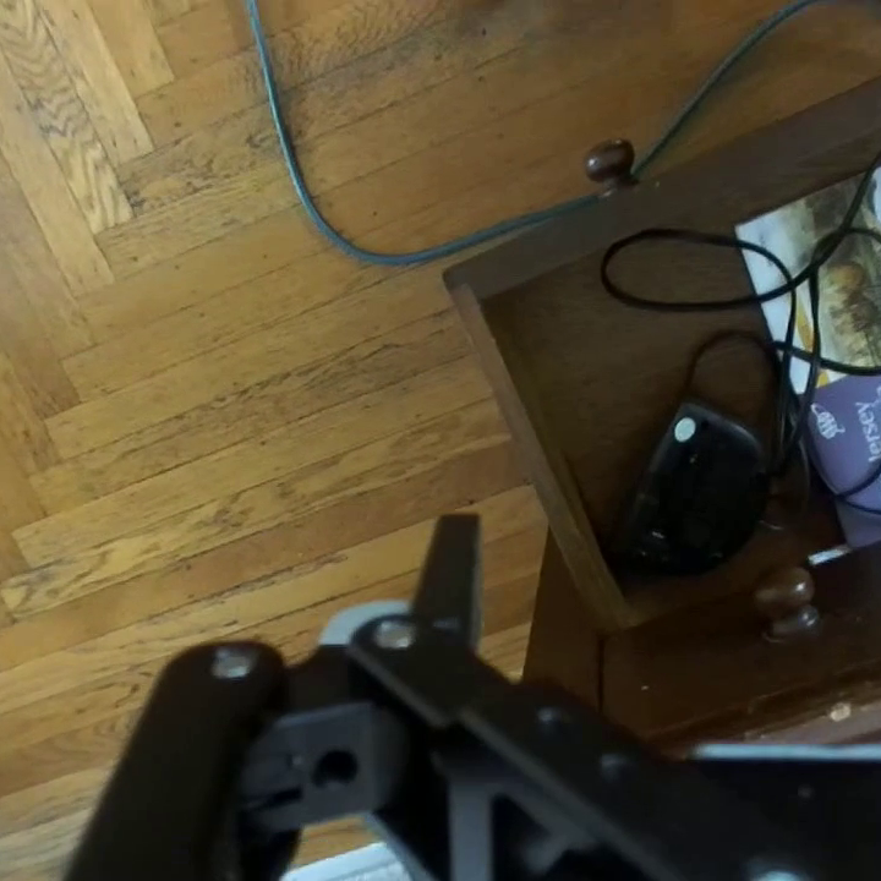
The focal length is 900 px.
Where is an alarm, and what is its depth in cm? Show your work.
Pixel: (709, 496)
Endpoints: (643, 474), (752, 531)
Apparent size = √((752 − 643)² + (531 − 474)²) = 123 px
Physical size ≈ 6.7 cm
Depth = focal length × physical size ÷ apparent size = 900 × 6.7 ÷ 123 = 49.0 cm
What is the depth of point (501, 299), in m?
0.492
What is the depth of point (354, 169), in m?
0.931
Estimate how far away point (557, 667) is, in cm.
43.6
